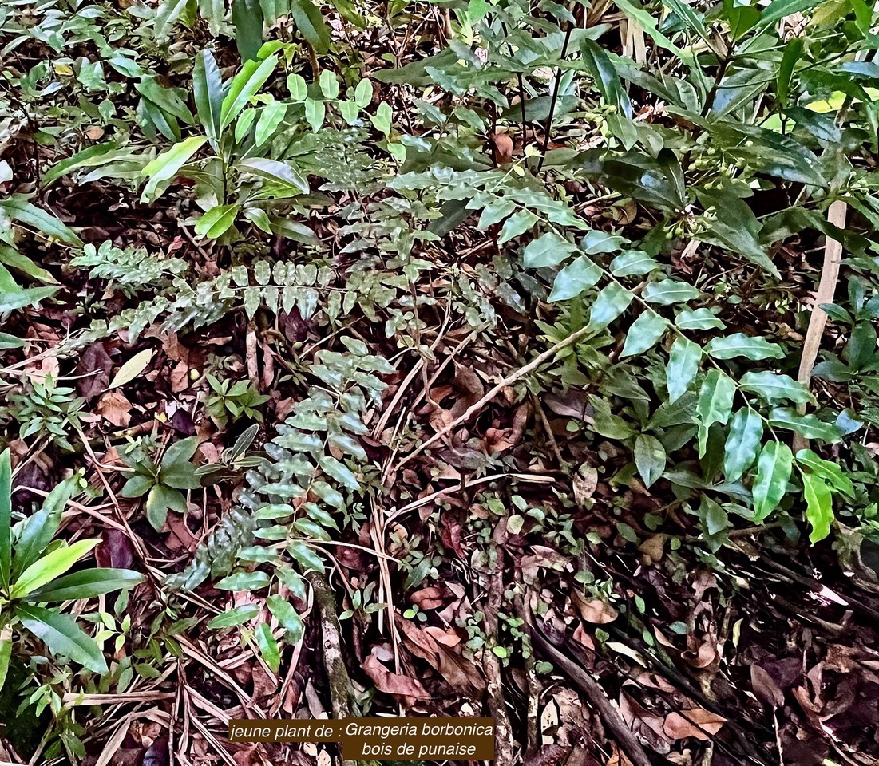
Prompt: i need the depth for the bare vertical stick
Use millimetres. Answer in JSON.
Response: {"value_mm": 1011}

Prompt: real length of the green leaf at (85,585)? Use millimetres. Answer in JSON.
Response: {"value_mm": 119}

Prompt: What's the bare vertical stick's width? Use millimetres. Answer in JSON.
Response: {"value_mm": 22}

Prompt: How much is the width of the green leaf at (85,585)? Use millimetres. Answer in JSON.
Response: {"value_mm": 27}

